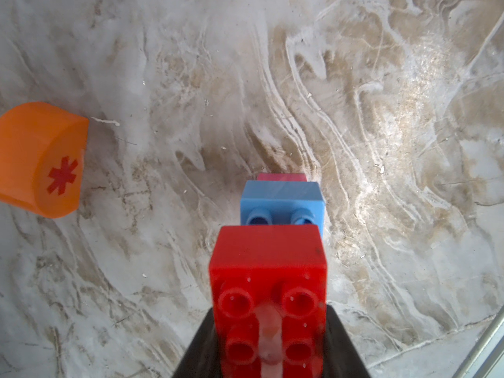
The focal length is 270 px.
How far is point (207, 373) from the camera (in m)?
0.065
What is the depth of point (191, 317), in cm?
21.4
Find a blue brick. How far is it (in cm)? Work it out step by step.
Location: (273, 202)
Opposite edges: (240, 202), (324, 209)
Span in the image = √((324 - 240)² + (209 - 202)²) = 84 px
Real span ≈ 3.1 cm
Depth = focal length × real span / span in the image = 270 × 3.1 / 84 = 10.0 cm
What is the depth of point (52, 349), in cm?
23.1
